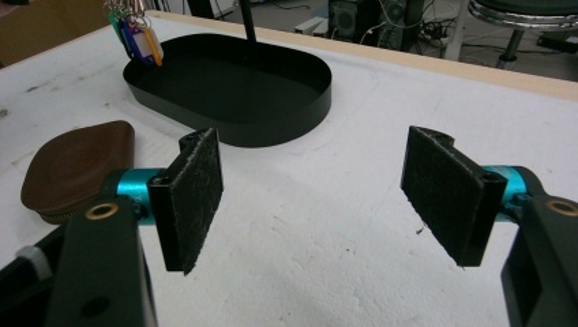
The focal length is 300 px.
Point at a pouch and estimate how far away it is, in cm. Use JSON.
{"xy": [74, 166], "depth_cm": 26.7}
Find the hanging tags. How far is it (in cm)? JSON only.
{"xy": [139, 36], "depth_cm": 36.8}
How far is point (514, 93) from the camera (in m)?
0.308
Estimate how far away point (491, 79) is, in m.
0.342
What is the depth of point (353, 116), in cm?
31.1
